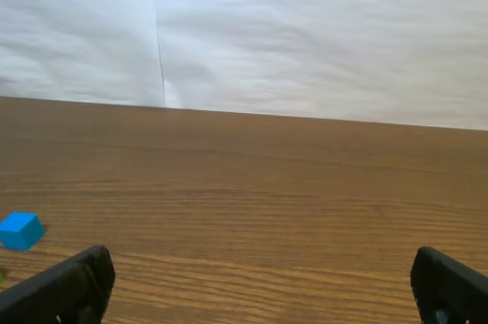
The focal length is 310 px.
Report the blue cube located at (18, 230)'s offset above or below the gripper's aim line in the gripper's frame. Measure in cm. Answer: down 12.3 cm
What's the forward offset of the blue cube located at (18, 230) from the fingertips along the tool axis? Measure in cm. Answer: roughly 15.9 cm
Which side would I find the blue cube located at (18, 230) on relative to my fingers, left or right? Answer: left
